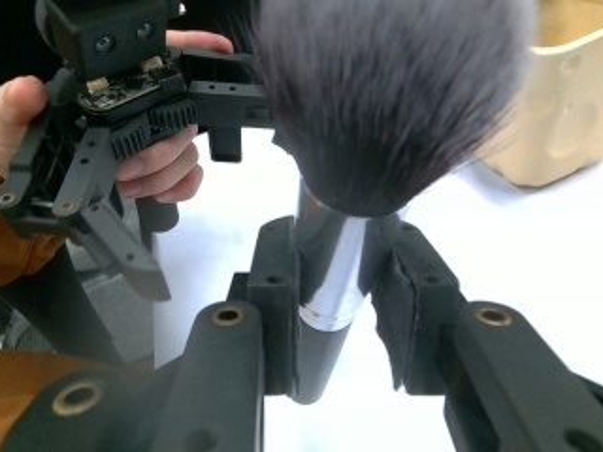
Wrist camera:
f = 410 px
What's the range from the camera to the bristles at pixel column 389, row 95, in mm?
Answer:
Somewhere near 53 millimetres.
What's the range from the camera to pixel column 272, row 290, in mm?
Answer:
Somewhere near 73 millimetres.
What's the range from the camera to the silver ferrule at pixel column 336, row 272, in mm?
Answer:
Somewhere near 86 millimetres.
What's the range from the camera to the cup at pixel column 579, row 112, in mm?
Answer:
Somewhere near 255 millimetres.
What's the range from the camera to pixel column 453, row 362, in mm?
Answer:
Somewhere near 71 millimetres.
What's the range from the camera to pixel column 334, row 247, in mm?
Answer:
Somewhere near 80 millimetres.
